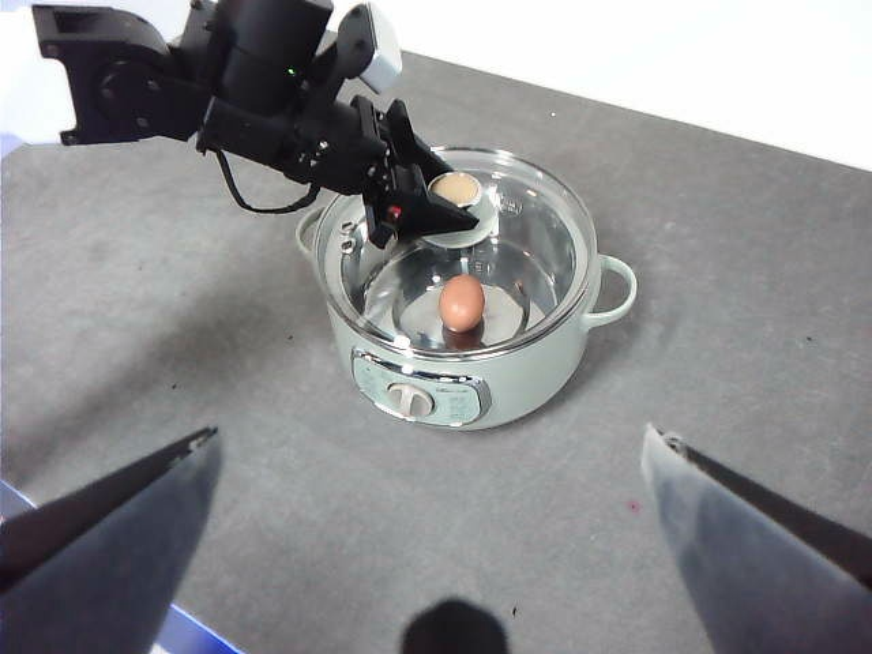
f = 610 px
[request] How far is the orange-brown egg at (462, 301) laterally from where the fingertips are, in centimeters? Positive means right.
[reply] +1.5
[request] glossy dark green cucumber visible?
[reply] nope
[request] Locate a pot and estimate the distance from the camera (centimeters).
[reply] (545, 368), 50.7 cm
